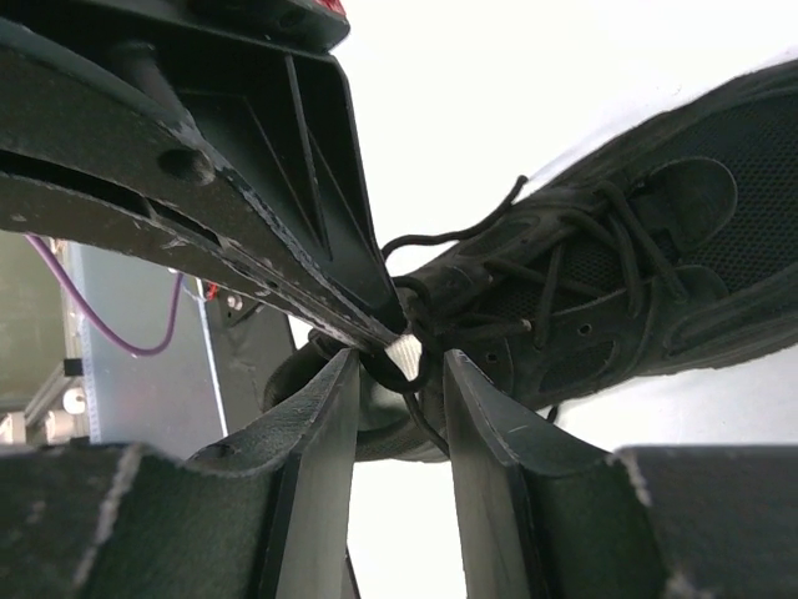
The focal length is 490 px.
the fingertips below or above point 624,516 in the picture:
above
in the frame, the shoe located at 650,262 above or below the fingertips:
above
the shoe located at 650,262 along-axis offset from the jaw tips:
0.023 m
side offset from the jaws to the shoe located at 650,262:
right 0.078 m
